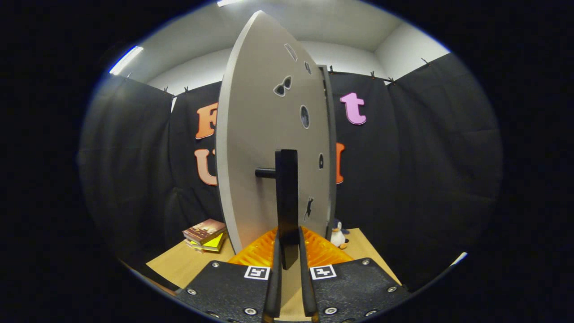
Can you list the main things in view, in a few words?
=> Grey door, black handle, books, wall letters, black curtains, small figurine
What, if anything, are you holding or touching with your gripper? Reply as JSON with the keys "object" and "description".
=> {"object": "handle", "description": "a dark upright handle attached to a large grey door or panel"}
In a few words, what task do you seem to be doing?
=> Opening or closing a door by its handle
Range to the small penguin toy seen at (339, 234)? A rough figure will do.
=> 55 centimeters
Range to point (202, 127)? A rough figure will do.
=> 74 centimeters
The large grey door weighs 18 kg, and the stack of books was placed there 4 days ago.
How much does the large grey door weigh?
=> The large grey door weighs 18 kg.
Distance from camera: which is greater, point (193, 239) or point (206, 175)?
=> Point (206, 175)
Check whether the distance from the camera to point (232, 254) is below 94 centimeters.
=> Yes
